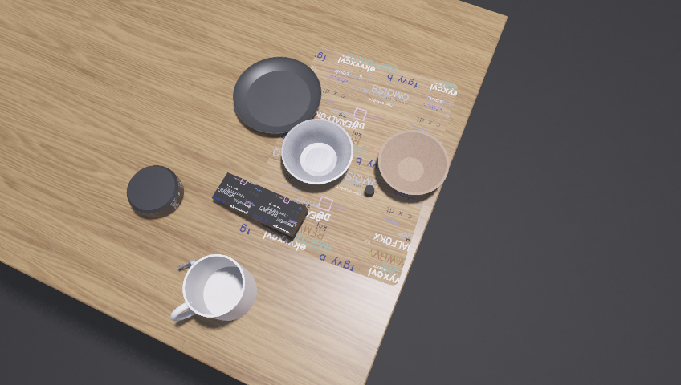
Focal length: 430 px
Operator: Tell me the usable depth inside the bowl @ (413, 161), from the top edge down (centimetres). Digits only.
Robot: 3.4
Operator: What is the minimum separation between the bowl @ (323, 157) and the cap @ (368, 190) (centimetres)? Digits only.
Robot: 4.3
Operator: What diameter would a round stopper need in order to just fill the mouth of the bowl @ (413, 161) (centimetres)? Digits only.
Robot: 11.0
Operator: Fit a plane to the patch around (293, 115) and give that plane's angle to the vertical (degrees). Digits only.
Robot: 90
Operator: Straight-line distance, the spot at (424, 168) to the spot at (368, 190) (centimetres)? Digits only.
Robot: 10.8
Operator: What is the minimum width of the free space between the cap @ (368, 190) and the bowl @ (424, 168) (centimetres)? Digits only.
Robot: 2.7
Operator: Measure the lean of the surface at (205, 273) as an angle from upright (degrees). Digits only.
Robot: 0
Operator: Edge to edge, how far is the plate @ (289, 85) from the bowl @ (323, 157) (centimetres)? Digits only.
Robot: 1.2
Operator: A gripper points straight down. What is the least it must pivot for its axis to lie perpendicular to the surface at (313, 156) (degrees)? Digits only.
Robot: 0
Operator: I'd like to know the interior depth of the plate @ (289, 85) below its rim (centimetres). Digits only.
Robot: 1.4
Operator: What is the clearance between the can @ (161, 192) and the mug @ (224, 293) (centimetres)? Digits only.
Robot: 12.7
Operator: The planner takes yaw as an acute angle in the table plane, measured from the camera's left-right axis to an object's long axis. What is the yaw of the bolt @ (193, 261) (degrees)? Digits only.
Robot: 22
